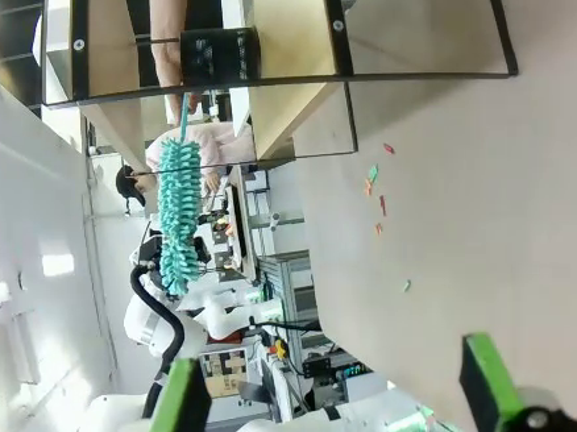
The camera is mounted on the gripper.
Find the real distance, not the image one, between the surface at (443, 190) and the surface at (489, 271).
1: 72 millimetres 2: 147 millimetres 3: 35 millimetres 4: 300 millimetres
2

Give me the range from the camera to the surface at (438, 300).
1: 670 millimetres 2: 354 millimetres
1

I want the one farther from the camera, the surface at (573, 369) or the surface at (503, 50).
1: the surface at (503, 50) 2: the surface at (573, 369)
1

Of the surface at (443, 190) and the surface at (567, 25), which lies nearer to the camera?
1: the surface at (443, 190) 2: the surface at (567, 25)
2

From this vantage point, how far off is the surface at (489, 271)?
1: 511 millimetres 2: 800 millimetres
1

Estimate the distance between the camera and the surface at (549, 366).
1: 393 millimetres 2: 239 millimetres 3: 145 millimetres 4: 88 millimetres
1

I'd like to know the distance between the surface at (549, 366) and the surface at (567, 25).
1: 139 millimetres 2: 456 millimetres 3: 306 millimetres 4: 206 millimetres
3

